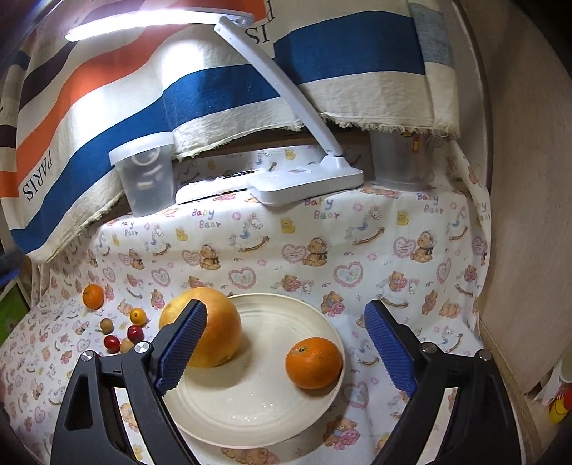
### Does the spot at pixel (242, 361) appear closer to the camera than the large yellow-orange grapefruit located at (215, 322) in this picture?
Nope.

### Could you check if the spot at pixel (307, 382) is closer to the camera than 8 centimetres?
Nope.

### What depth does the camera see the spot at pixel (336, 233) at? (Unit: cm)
23.2 centimetres.

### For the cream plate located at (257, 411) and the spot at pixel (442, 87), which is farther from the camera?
The cream plate located at (257, 411).

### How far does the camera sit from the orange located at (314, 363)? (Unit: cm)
15.6 centimetres.

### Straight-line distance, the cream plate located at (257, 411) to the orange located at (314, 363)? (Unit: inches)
2.8 inches.

